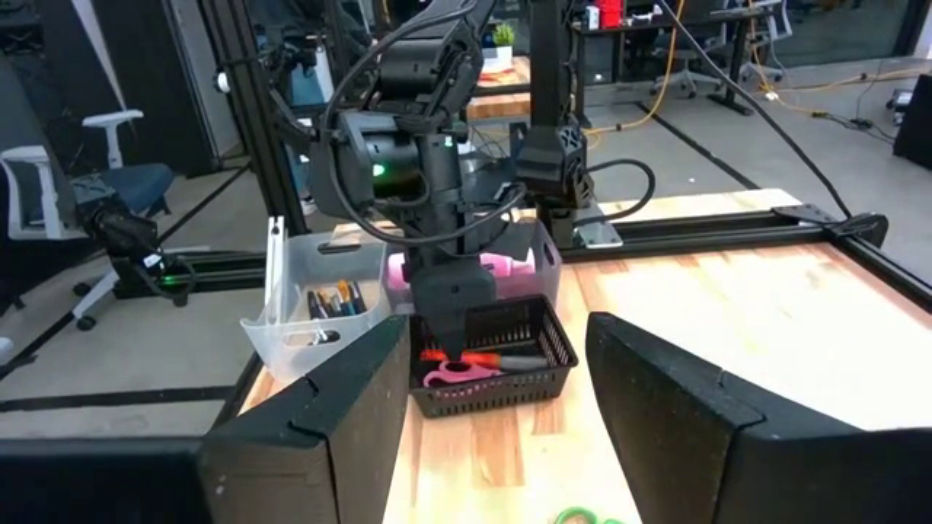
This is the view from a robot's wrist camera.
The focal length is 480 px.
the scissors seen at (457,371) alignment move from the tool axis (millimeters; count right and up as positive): [-16, -204]
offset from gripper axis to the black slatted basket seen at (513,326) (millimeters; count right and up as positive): [42, -192]
